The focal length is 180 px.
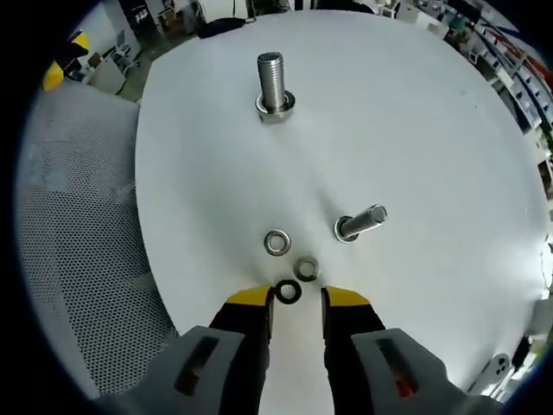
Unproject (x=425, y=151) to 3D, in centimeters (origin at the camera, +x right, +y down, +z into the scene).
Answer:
(15.2, -6.2, 15.5)

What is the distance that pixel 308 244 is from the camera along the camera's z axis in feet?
0.443

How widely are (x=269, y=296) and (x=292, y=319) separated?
1.83 inches

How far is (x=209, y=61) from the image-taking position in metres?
0.208

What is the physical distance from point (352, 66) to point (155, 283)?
1.168ft

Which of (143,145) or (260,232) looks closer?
(260,232)

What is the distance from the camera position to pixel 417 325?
0.112 metres

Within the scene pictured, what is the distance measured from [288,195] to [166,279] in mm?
134

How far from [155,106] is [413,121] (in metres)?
0.351

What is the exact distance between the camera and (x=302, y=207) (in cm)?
14.2

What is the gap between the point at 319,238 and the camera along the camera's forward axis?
0.136 metres

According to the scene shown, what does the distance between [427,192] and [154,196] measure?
0.274 metres

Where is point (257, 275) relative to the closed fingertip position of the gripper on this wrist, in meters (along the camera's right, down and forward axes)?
(-0.035, -0.005, 0.002)

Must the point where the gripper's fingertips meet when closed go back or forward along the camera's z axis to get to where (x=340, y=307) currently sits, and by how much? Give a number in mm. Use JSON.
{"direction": "back", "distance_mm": 47}

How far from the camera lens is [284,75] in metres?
0.185

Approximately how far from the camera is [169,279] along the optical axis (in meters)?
0.129

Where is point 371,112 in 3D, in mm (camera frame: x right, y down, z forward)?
(91, -105, 167)

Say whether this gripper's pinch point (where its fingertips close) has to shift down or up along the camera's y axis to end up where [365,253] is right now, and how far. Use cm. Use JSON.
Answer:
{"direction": "up", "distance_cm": 1.9}

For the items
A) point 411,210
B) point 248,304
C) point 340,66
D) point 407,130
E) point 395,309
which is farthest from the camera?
point 340,66

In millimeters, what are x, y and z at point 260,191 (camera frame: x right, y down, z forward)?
(-23, -13, 146)

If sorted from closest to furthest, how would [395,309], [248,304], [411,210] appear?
[248,304] → [395,309] → [411,210]

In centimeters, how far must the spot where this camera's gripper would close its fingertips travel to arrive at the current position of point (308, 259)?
1.8

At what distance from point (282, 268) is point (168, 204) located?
4.72 inches

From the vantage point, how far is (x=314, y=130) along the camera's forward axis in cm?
16.1

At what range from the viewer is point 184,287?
12.7 centimetres

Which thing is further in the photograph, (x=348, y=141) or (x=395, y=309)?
(x=348, y=141)
